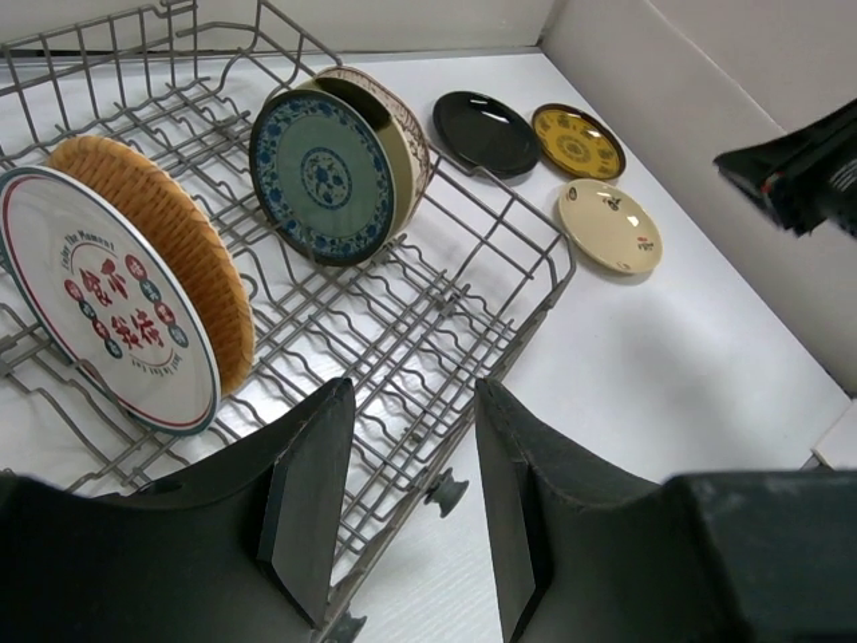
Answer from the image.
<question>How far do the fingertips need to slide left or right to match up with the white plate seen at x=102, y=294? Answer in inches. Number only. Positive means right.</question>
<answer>-8</answer>
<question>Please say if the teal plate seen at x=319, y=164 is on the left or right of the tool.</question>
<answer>left</answer>
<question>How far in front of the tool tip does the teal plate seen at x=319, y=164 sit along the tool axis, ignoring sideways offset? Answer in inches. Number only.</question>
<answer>12</answer>
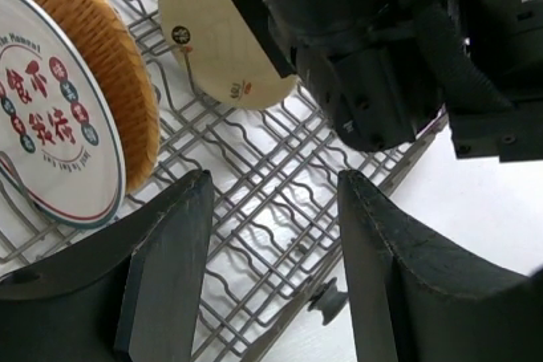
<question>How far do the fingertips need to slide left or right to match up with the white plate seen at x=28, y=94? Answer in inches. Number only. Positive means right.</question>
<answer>-7</answer>
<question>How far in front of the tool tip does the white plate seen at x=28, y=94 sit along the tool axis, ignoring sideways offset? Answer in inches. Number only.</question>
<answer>6</answer>
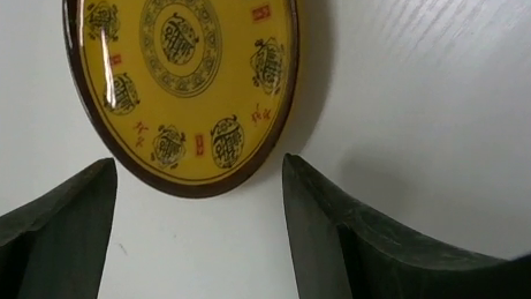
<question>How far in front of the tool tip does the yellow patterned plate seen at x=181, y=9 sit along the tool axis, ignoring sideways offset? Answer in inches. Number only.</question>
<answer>3</answer>
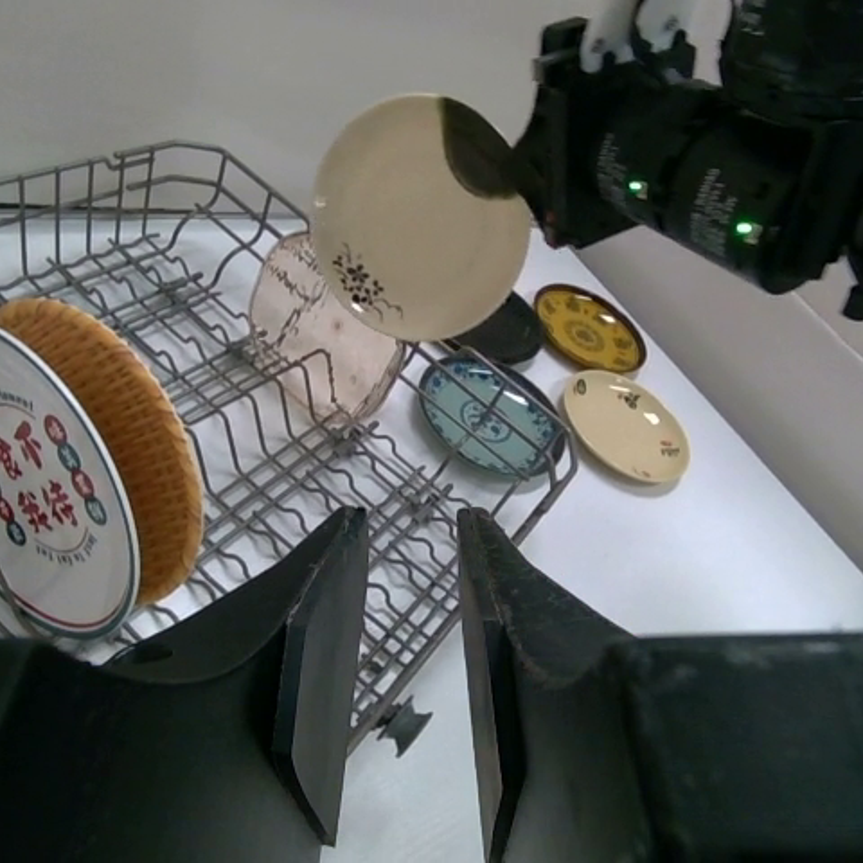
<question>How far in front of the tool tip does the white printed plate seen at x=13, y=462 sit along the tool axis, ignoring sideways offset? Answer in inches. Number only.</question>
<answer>6</answer>
